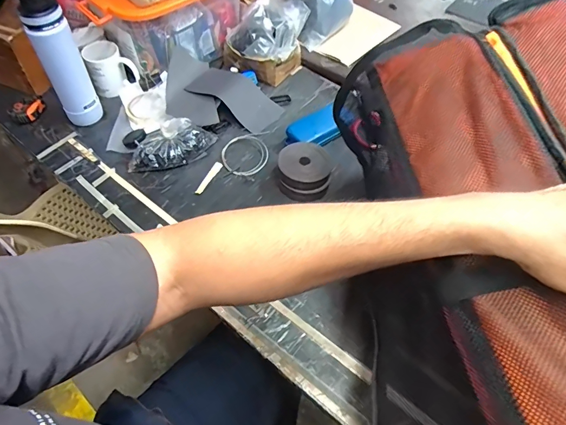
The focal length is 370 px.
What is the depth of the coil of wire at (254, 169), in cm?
76.4
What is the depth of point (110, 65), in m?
0.808
